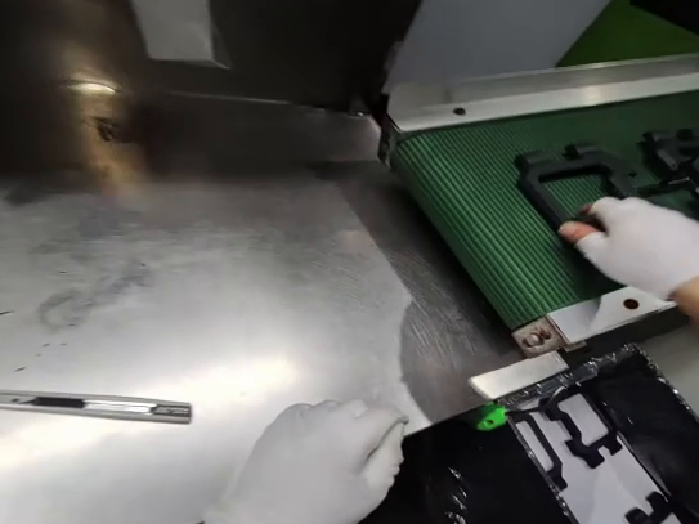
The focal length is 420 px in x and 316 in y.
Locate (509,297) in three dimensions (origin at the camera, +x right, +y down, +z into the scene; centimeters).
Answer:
(16.0, 4.6, 39.7)

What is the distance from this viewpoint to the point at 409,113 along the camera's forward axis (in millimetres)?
490

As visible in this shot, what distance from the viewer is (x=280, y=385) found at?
338mm

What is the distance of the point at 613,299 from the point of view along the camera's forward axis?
35.6 centimetres

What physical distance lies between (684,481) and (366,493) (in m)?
0.749

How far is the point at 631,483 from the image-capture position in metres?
0.632

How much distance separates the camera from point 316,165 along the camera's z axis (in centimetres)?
55.3

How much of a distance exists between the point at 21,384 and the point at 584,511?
79.2 centimetres

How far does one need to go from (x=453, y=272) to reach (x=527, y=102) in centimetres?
28.9

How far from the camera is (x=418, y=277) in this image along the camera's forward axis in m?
0.461

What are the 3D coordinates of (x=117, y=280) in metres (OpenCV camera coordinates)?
(-0.186, 0.022, 0.377)

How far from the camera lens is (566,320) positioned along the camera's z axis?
13.51 inches

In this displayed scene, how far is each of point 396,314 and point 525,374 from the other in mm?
162

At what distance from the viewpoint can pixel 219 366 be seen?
1.118 feet

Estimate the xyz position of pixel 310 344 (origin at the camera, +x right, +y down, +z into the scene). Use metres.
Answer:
(-0.033, 0.097, 0.369)

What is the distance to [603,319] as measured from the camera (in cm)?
34.7
